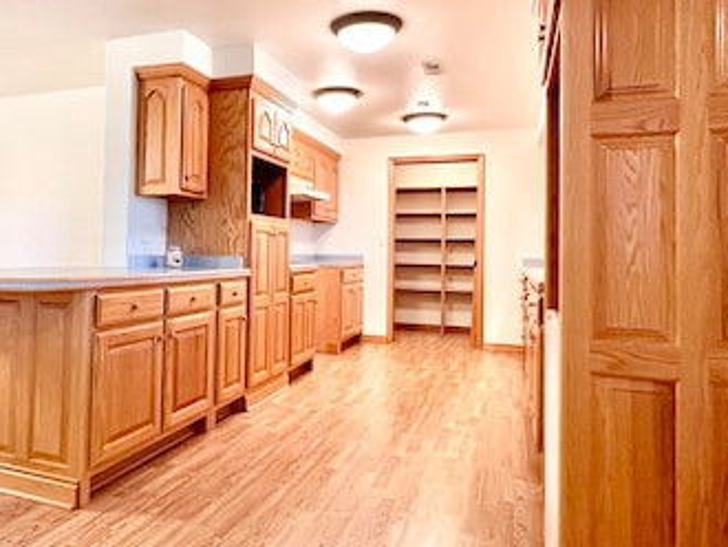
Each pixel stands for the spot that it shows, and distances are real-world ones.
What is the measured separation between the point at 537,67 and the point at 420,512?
11.2 feet

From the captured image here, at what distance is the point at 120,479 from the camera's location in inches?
104

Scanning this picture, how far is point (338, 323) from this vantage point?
6.05 metres

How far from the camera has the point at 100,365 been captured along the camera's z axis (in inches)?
92.9

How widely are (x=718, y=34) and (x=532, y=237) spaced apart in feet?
16.6

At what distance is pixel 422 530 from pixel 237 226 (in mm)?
2280

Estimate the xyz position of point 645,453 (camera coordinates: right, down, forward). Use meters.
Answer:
(0.76, 0.49, 1.76)

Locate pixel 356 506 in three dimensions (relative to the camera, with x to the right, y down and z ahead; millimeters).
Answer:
(-62, 993, 2554)

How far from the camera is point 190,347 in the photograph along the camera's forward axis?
10.4 ft

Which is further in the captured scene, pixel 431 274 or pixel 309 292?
pixel 431 274

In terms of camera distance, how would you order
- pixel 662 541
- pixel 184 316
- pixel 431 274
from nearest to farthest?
pixel 662 541
pixel 184 316
pixel 431 274

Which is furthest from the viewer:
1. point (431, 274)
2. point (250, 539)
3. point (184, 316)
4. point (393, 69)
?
point (431, 274)

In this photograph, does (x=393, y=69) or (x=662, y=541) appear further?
(x=393, y=69)

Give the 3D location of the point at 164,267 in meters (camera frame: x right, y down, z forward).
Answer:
(-1.43, -0.05, 3.84)

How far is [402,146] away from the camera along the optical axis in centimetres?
694

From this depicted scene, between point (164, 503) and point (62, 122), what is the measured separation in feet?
13.4

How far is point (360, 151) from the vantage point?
7.03 m

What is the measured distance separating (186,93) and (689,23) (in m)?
2.84

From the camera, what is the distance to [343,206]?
7131mm

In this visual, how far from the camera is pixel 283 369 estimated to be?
4533 mm

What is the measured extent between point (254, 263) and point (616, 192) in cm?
266

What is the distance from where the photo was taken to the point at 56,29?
11.1 feet
